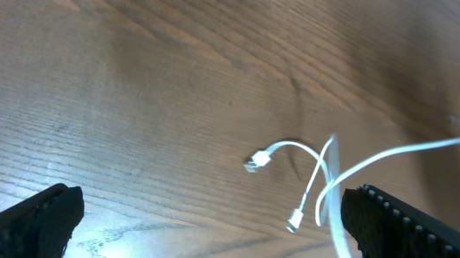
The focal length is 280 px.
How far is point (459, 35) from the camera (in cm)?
45.4
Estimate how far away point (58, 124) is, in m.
0.258
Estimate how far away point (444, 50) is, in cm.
44.3
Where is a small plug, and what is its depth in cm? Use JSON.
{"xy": [260, 159], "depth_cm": 33.4}
